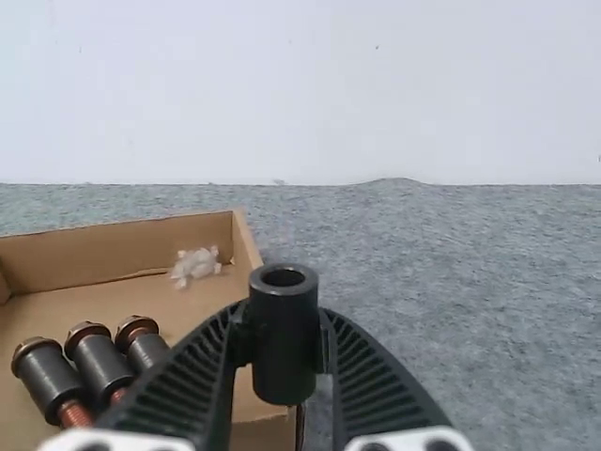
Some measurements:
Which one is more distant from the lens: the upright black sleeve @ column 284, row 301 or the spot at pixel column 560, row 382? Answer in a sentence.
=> The spot at pixel column 560, row 382 is deeper.
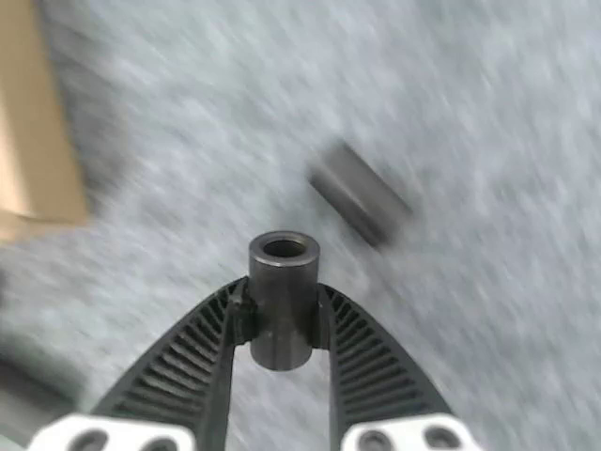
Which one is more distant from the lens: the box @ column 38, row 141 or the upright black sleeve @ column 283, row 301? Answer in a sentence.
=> The box is deeper.
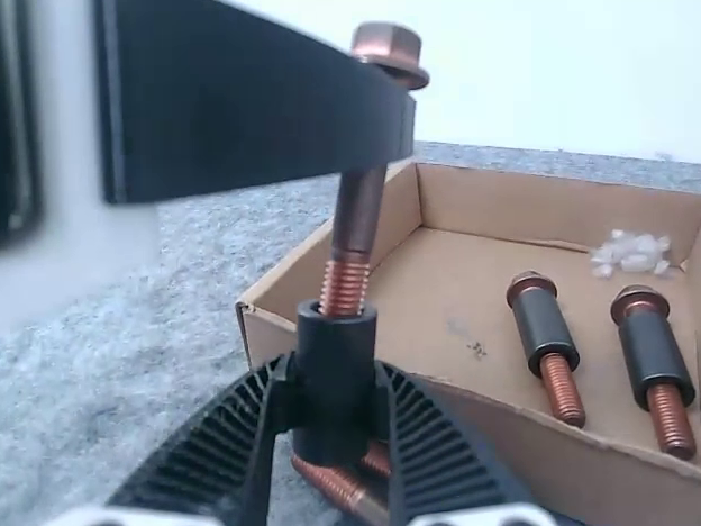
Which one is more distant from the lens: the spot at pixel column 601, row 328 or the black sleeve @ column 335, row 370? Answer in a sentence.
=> The spot at pixel column 601, row 328 is deeper.
